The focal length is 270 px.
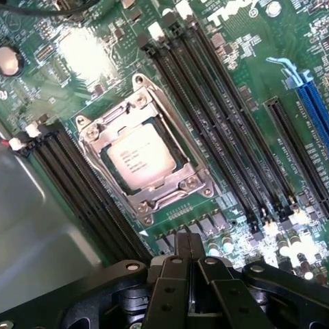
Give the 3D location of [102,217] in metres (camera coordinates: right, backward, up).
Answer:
(-0.052, -0.227, -0.045)

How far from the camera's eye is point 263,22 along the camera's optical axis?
0.533 feet

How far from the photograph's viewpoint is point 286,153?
18.3cm

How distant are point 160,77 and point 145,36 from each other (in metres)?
0.030

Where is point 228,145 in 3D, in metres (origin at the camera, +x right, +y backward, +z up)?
(0.044, -0.184, 0.013)

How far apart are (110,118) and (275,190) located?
0.129m

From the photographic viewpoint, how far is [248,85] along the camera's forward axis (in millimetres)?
175

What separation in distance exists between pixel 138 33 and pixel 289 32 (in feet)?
0.311

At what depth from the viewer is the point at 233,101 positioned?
17.5cm

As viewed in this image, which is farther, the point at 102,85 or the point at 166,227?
the point at 166,227

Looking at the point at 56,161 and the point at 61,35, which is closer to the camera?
the point at 61,35

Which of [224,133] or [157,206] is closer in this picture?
[224,133]

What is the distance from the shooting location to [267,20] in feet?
0.531

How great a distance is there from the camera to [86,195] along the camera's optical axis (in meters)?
0.223

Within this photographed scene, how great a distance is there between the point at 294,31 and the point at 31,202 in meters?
0.221

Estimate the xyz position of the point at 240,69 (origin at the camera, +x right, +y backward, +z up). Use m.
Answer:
(0.049, -0.173, 0.061)

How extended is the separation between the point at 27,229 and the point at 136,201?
0.273 feet

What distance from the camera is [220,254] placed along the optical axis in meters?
0.216

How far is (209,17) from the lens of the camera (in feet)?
0.552

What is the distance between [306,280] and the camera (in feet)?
0.306
